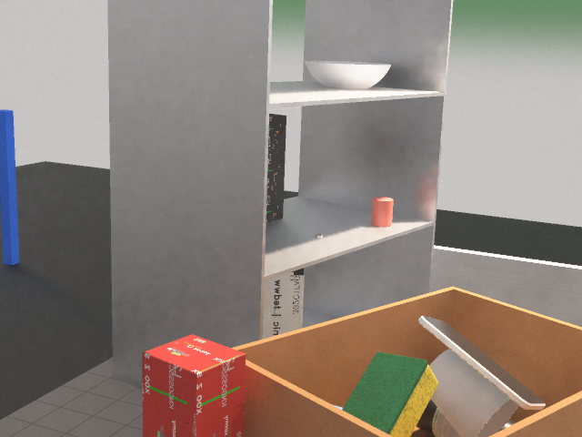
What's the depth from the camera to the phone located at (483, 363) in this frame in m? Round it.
approx. 0.9 m
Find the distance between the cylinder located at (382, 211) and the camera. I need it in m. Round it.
approx. 1.2 m
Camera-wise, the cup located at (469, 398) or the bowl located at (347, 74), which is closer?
the cup
